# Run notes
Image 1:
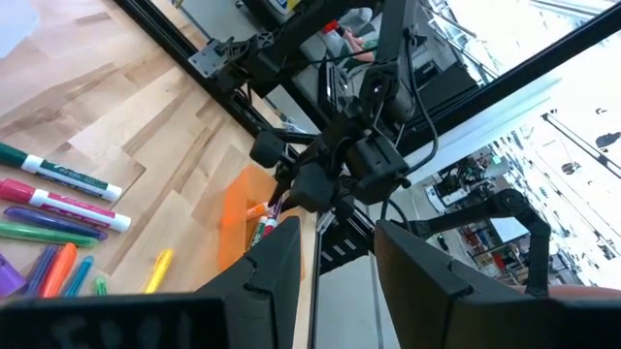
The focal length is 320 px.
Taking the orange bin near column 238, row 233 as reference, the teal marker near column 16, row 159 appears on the left side in the photo.
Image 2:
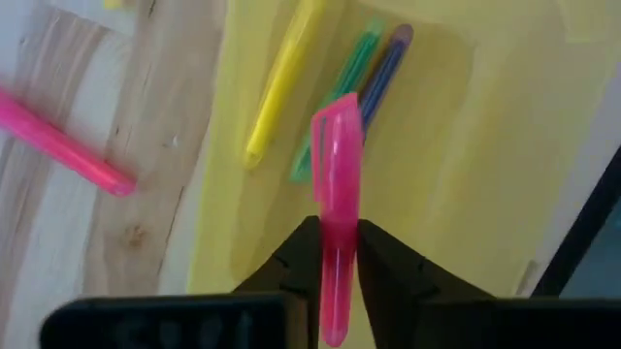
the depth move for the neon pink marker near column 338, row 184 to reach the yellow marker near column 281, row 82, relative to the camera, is farther
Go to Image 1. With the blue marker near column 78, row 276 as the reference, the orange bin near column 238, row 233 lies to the right in the picture.
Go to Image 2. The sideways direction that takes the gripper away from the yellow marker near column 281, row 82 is right.
